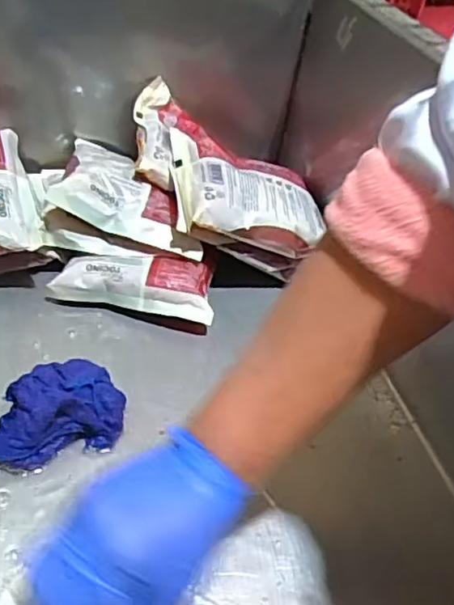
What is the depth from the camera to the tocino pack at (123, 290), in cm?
56.3
